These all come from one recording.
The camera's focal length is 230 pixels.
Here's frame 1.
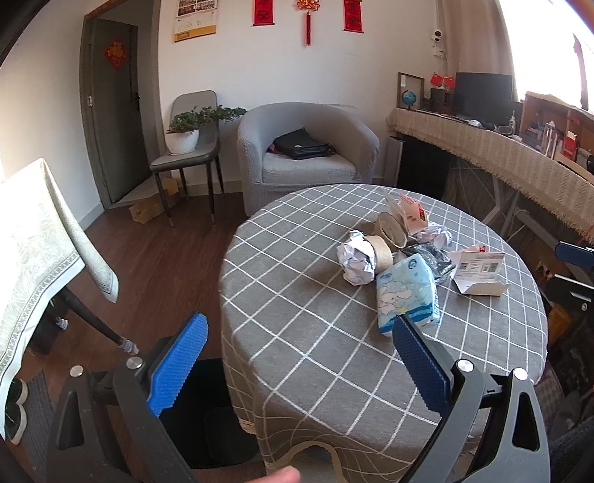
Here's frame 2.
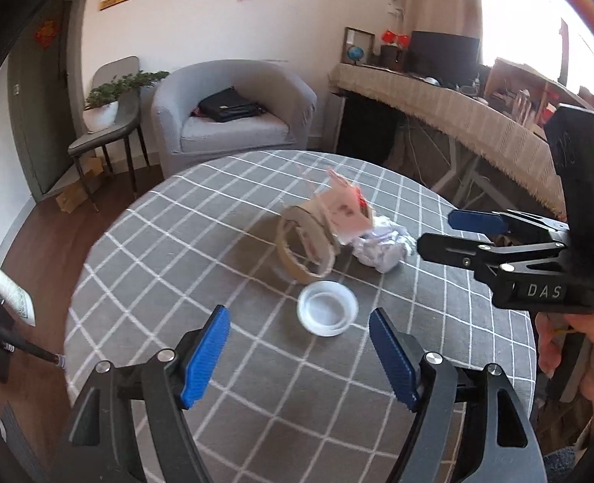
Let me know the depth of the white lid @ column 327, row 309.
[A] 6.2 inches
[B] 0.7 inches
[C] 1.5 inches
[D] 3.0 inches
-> [A] 6.2 inches
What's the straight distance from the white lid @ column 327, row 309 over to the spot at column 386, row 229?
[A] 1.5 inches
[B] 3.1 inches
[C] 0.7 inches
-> [B] 3.1 inches
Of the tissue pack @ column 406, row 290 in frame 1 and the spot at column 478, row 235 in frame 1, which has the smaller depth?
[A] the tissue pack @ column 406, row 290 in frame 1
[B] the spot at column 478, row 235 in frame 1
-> [A] the tissue pack @ column 406, row 290 in frame 1
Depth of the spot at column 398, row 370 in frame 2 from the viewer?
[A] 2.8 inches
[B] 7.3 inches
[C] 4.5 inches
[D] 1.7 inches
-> [A] 2.8 inches
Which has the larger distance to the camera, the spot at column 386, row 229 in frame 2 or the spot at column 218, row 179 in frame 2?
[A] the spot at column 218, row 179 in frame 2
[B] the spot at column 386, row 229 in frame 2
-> [A] the spot at column 218, row 179 in frame 2
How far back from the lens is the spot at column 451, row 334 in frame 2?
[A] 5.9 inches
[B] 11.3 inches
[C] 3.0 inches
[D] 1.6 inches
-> [A] 5.9 inches
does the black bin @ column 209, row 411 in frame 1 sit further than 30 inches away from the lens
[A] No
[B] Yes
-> [A] No
